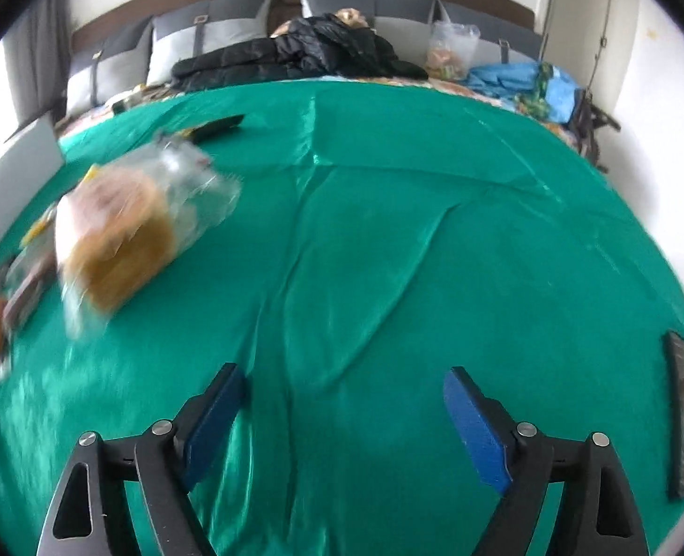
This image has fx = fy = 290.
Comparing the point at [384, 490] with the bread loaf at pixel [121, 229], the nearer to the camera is the point at [384, 490].
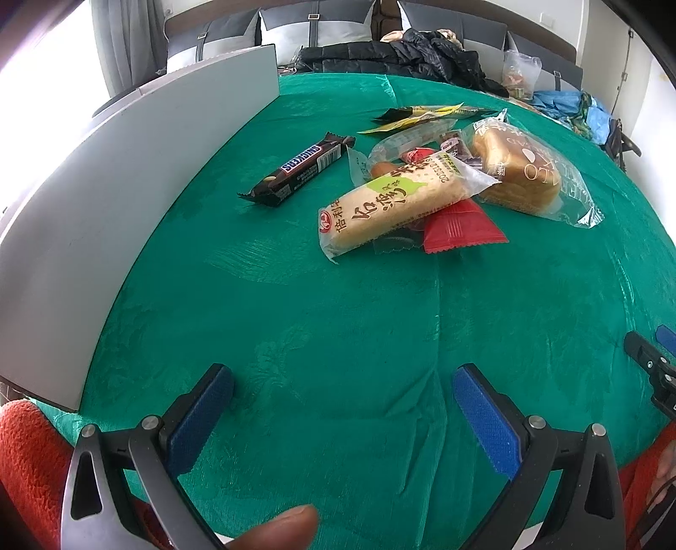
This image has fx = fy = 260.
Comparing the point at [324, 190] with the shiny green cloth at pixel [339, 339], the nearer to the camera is the shiny green cloth at pixel [339, 339].
